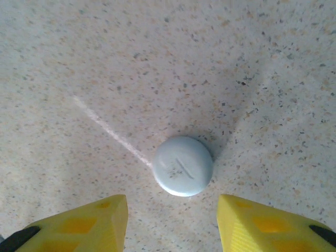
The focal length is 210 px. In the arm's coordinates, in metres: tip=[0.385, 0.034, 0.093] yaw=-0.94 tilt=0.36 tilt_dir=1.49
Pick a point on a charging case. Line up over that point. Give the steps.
Charging case: pixel (183, 166)
Where the gripper would land: (195, 155)
Offset right in the picture ≈ -0.009 m
Offset up in the picture ≈ -0.009 m
Picture right, in the arm's axes = (cos(yaw), sin(yaw)) = (cos(-0.94), sin(-0.94)) = (0.590, -0.808)
Picture up, in the arm's axes = (-sin(yaw), cos(yaw)) = (0.808, 0.590)
Move = offset right × picture right + offset up × picture up = -0.009 × (0.590, -0.808) + (-0.009) × (0.808, 0.590) = (-0.013, 0.002) m
Goal = tip + move = (0.385, 0.034) + (-0.013, 0.002) = (0.372, 0.036) m
Length of the move = √((-0.013)² + 0.002²) = 0.013 m
Lined up before the move (within 0.02 m)? 0.013 < 0.02, so yes
